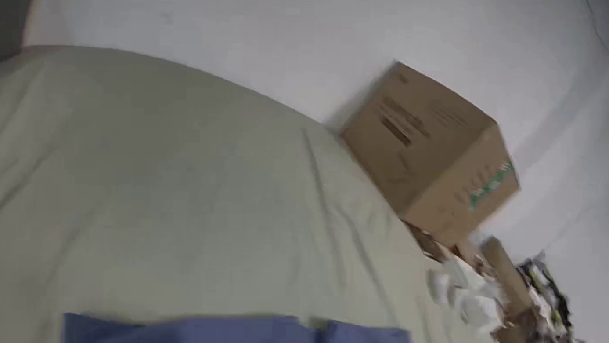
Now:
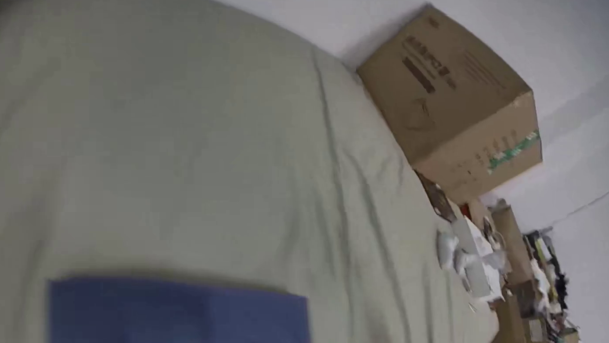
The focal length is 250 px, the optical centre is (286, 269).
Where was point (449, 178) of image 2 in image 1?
[435, 223]
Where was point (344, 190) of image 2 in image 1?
[336, 237]
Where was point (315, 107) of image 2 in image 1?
[306, 168]
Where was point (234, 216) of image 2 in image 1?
[244, 256]
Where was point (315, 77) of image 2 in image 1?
[304, 142]
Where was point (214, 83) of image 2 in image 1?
[219, 148]
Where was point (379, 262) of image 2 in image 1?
[375, 297]
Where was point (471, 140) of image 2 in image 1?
[449, 182]
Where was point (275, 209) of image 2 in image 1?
[278, 252]
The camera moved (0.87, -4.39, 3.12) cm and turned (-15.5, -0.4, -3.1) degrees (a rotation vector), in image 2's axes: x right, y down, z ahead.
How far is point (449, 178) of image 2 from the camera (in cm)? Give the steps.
In image 1: (435, 223)
Lens distortion: too large to triangulate
Estimated depth: about 76.9 cm
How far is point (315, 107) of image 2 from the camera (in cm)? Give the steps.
In image 1: (306, 168)
Lens distortion: too large to triangulate
Estimated depth: about 47.4 cm
